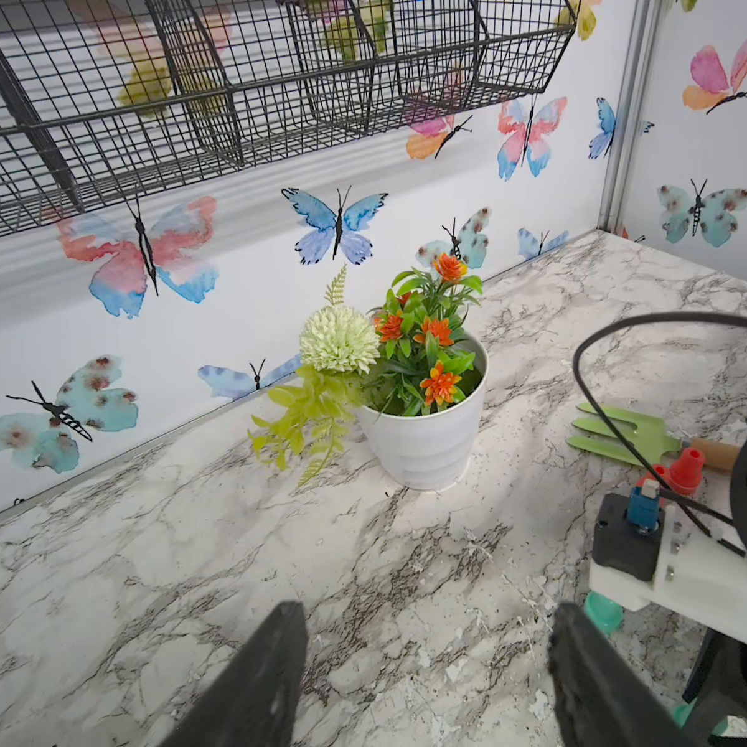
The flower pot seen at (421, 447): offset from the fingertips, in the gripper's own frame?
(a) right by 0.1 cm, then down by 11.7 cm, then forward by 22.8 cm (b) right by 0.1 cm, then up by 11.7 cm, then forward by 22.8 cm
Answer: a
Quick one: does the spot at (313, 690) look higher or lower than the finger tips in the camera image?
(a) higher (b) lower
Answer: b
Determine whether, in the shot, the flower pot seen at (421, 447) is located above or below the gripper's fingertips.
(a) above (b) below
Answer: a
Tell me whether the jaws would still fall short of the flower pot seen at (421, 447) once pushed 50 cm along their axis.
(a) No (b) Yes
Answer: a
